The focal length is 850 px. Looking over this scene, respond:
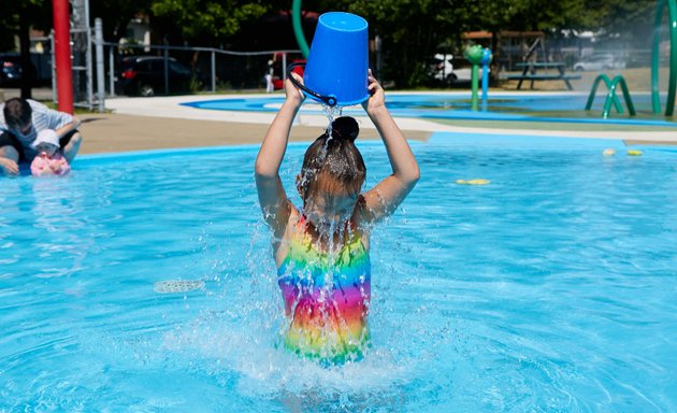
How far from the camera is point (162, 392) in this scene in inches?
139

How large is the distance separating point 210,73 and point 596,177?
27.1 metres

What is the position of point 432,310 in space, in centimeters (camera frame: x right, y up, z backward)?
(52, -57, -469)

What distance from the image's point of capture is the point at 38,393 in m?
3.52

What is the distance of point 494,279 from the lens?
17.7 ft

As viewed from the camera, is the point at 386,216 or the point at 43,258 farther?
the point at 43,258

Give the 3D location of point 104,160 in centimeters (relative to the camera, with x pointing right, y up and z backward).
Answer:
(-287, 56, -1038)

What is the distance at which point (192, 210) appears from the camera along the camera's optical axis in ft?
25.1

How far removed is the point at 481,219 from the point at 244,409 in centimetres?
432

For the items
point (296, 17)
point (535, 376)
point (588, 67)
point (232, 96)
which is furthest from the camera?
point (588, 67)

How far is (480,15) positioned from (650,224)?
2749 centimetres

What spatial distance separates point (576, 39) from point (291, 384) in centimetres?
6204

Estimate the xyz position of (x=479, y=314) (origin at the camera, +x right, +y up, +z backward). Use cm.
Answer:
(77, -59, -462)

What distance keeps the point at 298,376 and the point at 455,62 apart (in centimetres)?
4755

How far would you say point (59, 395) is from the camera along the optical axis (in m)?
3.50

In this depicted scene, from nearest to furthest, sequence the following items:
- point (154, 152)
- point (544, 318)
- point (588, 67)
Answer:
point (544, 318), point (154, 152), point (588, 67)

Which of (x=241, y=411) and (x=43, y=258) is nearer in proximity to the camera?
(x=241, y=411)

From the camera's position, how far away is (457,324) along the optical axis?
443 cm

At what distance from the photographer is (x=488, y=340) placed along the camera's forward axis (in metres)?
4.18

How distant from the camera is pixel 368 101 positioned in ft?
9.33

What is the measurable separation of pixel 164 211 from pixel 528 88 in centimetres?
3132

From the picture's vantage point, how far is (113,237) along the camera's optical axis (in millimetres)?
6496

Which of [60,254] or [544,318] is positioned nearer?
[544,318]
